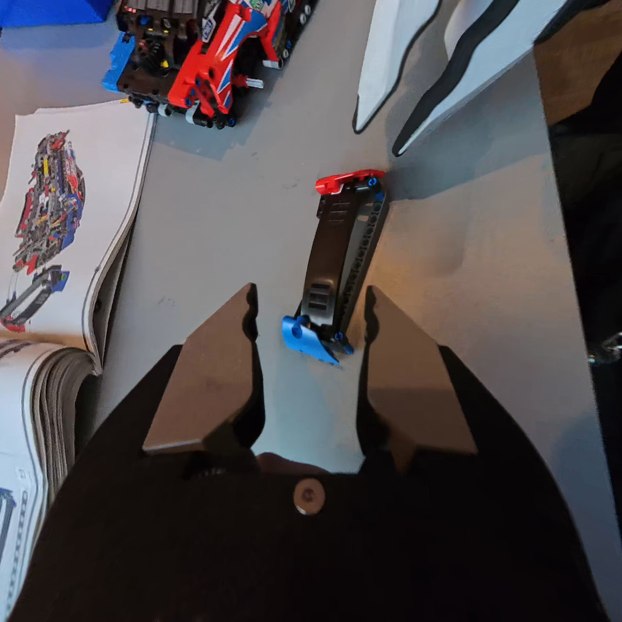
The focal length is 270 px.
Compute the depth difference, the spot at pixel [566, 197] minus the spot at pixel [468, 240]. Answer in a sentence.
Taking the spot at pixel [468, 240] as the reference, the spot at pixel [566, 197] is farther away by 0.064 m.

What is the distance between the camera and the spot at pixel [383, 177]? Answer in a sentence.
From the viewpoint of this photo, the spot at pixel [383, 177] is 0.187 m away.

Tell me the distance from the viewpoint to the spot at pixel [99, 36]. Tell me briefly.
The spot at pixel [99, 36] sits 0.300 m from the camera.

